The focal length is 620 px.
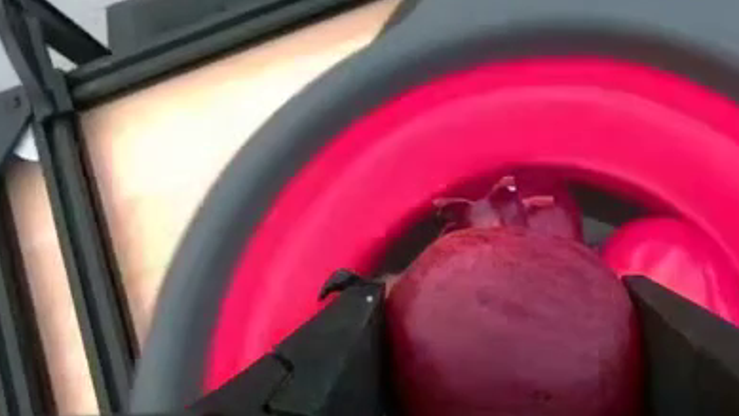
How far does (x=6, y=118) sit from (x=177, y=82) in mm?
99

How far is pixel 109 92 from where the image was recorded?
0.411 meters

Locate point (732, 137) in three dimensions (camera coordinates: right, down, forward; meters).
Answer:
(0.102, -0.020, 0.160)

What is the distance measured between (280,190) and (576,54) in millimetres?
88

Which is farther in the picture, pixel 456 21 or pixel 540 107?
pixel 540 107

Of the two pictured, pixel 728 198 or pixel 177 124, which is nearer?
pixel 728 198

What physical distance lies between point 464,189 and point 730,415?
0.447ft

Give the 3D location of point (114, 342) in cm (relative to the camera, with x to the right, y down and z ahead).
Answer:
(-14.1, 7.6, 36.9)

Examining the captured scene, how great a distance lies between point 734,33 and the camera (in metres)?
0.144

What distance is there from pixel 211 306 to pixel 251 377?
0.093 metres

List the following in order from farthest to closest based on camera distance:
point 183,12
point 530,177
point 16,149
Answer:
point 183,12 > point 16,149 > point 530,177

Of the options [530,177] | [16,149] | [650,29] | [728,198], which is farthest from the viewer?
[16,149]

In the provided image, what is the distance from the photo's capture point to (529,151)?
189 mm

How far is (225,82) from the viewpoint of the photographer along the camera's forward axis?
41.3cm

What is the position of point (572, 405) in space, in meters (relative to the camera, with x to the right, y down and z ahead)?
(0.028, 0.027, 0.083)

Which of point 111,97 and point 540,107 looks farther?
point 111,97

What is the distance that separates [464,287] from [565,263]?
1.6 cm

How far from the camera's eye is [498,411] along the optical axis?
0.084 m

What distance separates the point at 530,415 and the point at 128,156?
376mm

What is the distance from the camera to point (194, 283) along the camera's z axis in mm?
156

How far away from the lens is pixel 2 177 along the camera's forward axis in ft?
1.331

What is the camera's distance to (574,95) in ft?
0.566

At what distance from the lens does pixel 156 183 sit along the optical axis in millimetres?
407
